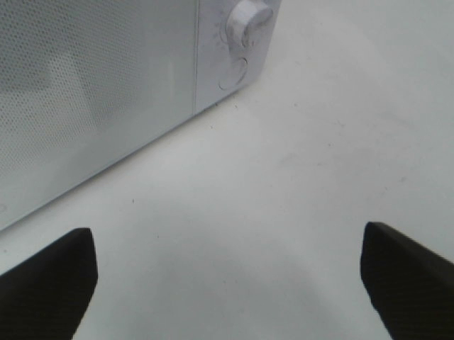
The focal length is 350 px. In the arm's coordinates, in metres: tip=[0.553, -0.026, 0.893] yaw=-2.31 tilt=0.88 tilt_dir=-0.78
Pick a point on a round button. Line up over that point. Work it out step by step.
Round button: at (232, 74)
Going straight down, the gripper lands at: (208, 307)
Gap right in the picture ≈ 0.016 m
Gap up in the picture ≈ 0.203 m
Picture right, in the arm's axes = (cos(yaw), sin(yaw)) = (cos(-2.31), sin(-2.31)) = (-0.674, -0.739)
Picture up, in the arm's axes = (-sin(yaw), cos(yaw)) = (0.739, -0.674)
Move = gap right × picture right + gap up × picture up = 0.016 × (-0.674, -0.739) + 0.203 × (0.739, -0.674) = (0.139, -0.149) m
Target = tip + move = (0.553, -0.026) + (0.139, -0.149) = (0.692, -0.175) m
Length of the move = √(0.139² + (-0.149)²) = 0.204 m
Already lined up (within 0.02 m)? 0.204 ≥ 0.02, so no
